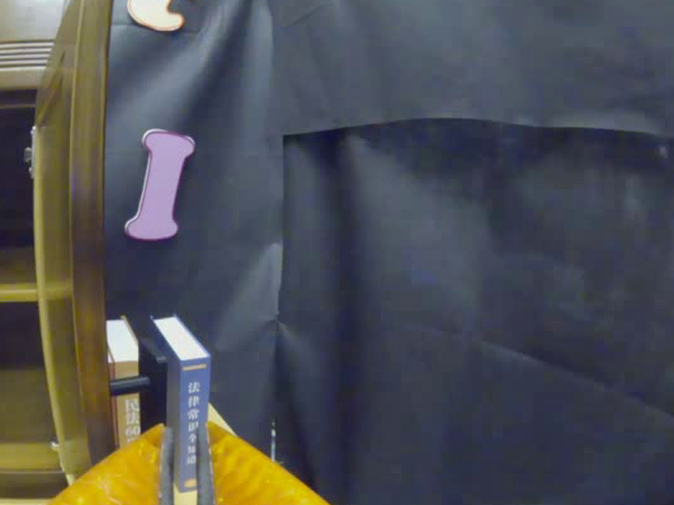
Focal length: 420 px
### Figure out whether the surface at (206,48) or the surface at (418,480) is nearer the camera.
The closer one is the surface at (418,480).

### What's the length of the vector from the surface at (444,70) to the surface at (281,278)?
Best guess: 31.0 inches.

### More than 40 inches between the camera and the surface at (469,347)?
No.

